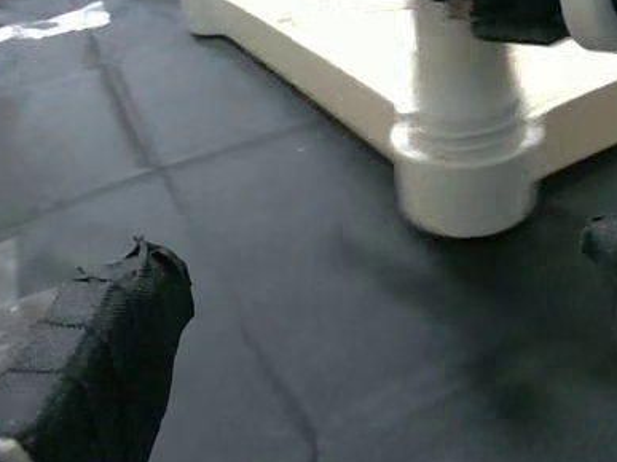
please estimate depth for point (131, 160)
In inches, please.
approx. 14.4 inches
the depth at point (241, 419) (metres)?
approx. 0.212 metres
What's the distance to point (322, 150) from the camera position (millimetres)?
approx. 339 millimetres
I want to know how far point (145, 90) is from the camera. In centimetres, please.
approx. 44.0 centimetres
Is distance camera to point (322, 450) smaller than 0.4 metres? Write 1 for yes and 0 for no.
1
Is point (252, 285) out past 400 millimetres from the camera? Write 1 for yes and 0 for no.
0
